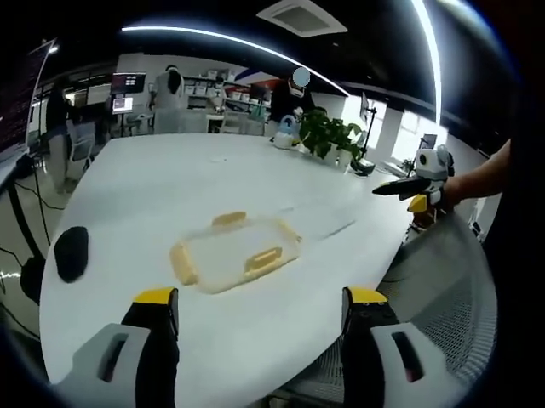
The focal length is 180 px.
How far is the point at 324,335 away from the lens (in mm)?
158

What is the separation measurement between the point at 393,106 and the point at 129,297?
21.012ft

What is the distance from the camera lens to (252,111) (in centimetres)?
420.1

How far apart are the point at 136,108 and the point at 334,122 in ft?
10.96

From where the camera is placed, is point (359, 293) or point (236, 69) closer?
point (359, 293)

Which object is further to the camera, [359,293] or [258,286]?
[258,286]

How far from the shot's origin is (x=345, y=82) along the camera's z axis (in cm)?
440.0

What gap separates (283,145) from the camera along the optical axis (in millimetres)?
1039

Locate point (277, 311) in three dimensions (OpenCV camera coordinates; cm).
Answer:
(1.0, 12.2, 18.2)

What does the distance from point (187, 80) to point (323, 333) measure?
5.97 metres

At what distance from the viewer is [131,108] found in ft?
6.54

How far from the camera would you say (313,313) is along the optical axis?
7.32 inches

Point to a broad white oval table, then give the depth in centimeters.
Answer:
[255, 196], 42.3 centimeters

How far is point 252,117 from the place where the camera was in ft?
9.11

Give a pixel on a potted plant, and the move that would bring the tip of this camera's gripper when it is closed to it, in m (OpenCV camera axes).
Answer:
(329, 135), offset (0.305, -0.398, 0.694)

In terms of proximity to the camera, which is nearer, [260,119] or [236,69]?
[260,119]

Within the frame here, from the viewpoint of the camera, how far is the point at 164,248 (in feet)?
0.73

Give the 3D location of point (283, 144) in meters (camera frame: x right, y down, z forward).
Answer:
(0.088, -0.365, 1.034)

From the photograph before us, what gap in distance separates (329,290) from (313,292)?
0.03 meters

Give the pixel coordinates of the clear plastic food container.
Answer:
(233, 254)
